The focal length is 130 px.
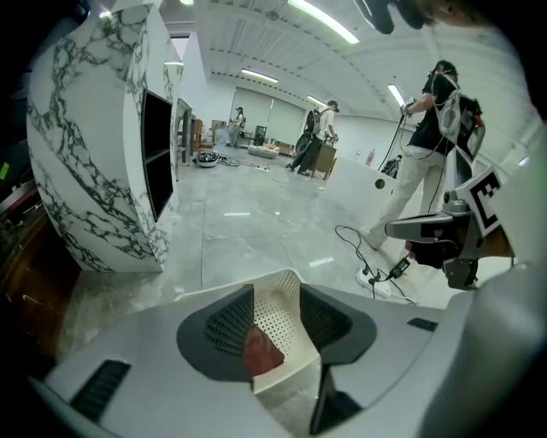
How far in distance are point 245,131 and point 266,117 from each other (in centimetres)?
114.9

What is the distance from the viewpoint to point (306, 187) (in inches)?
73.27

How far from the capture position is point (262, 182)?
1.536 meters

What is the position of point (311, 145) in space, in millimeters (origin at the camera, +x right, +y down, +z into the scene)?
(683, -1455, 2297)

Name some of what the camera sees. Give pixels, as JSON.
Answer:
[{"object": "towel", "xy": [262, 352]}, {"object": "marble-patterned cabinet", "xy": [95, 145]}, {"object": "basket", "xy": [282, 306]}]

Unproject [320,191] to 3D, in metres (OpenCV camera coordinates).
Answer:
(0.664, -0.426, 1.904)

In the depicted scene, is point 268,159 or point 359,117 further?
point 359,117

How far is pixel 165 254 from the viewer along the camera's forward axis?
0.430 m

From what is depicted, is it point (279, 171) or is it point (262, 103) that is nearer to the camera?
point (279, 171)

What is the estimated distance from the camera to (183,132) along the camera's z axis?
1306 mm

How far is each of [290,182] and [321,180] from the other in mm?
1194

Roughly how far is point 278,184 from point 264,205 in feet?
2.301

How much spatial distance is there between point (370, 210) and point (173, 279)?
169.4 cm

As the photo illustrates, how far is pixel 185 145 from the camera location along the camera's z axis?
4.690 ft

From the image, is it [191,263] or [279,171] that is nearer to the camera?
[191,263]

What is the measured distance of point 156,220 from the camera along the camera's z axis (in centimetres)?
36.6

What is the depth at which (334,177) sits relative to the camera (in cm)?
166.2

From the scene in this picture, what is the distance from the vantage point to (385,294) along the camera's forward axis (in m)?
0.529
